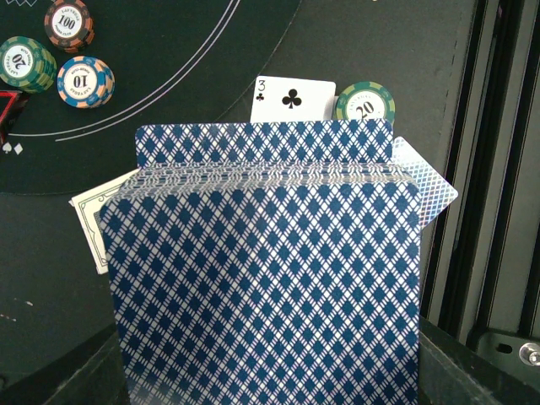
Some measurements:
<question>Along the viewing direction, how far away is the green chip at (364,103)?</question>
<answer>Around 0.228 metres.</answer>
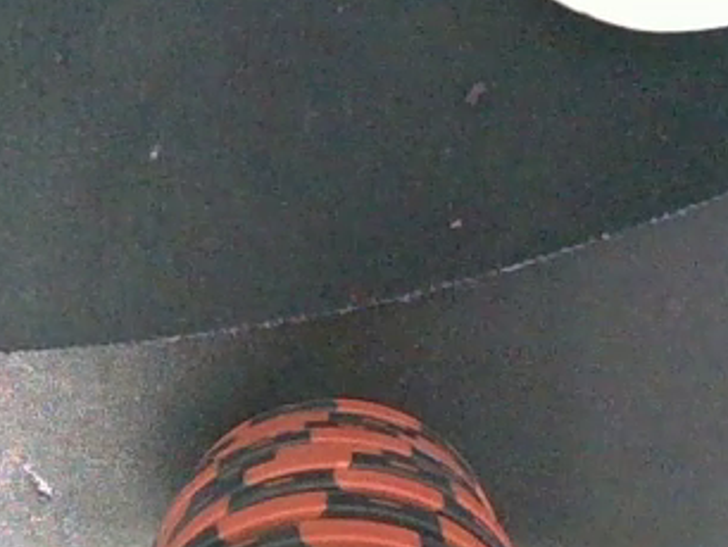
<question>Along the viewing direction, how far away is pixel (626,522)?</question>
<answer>Around 0.116 metres.</answer>
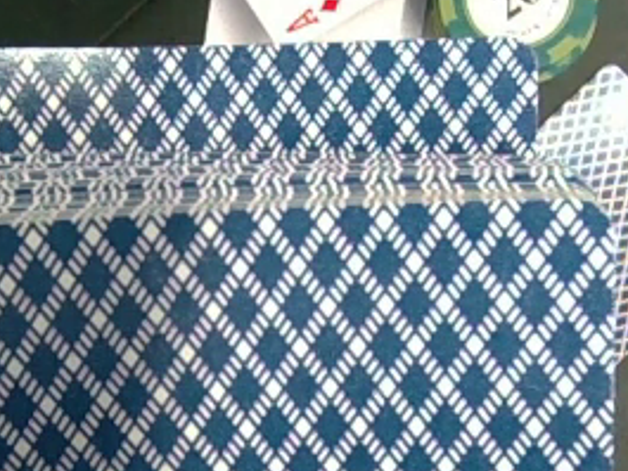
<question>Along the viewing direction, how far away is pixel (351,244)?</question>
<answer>Around 0.067 metres.</answer>
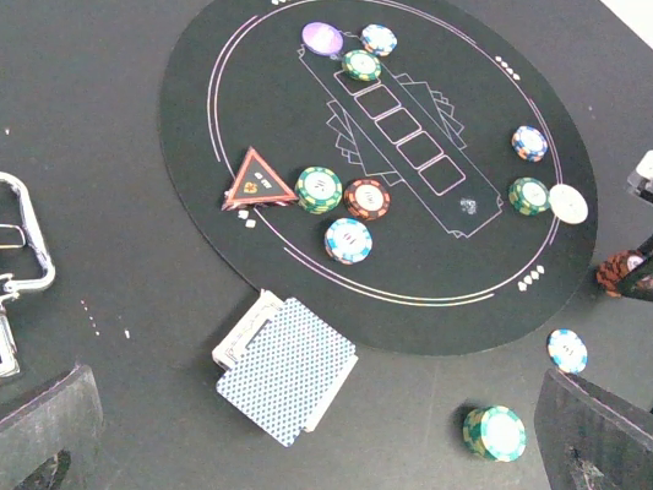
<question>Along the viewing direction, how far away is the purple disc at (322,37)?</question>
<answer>Around 0.532 metres.</answer>
